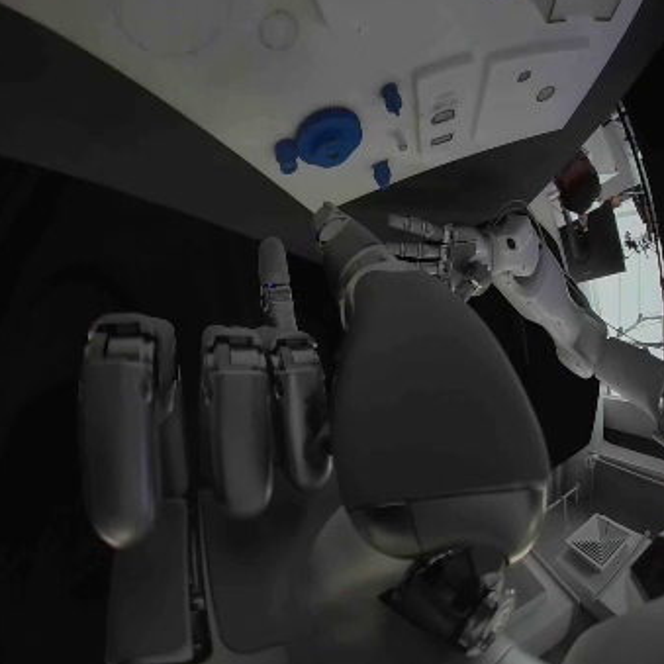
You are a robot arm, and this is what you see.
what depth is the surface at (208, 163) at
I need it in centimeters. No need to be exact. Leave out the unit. 21
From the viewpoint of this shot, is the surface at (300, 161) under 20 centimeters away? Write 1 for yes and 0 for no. 0
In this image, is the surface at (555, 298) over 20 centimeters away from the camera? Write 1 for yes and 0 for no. 1
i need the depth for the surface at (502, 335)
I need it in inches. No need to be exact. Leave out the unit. 48
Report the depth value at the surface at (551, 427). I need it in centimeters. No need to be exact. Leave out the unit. 108
